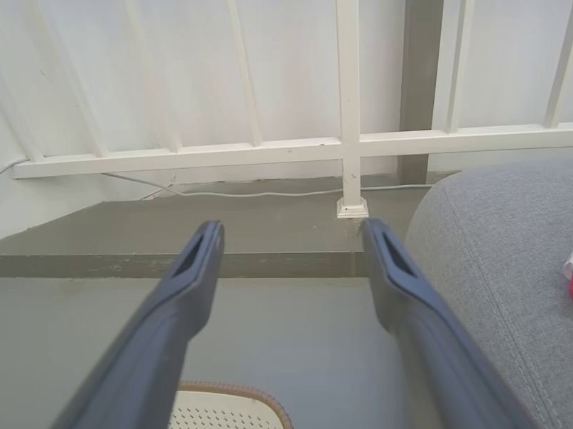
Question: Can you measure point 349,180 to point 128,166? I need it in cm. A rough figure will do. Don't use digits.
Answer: fifty-one centimetres

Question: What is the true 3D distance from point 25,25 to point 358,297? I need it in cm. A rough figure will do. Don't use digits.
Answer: ninety-four centimetres

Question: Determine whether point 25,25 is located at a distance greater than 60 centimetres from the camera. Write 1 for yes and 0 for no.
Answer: 1

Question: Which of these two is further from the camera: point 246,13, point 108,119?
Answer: point 108,119

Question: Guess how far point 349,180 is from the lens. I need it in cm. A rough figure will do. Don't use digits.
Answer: seventy-six centimetres

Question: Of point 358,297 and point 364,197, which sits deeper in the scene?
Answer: point 364,197

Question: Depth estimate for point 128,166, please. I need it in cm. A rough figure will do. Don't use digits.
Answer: eighty centimetres

